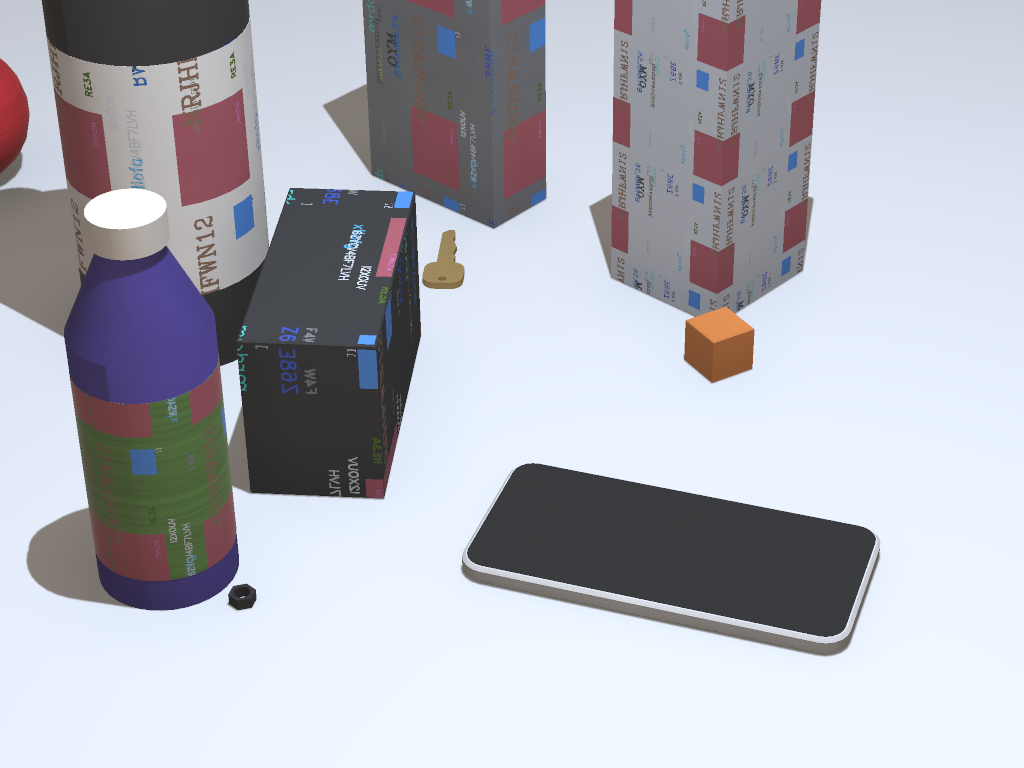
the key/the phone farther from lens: The key.
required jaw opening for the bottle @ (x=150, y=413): 2.2 in.
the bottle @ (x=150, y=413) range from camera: 33.6 in.
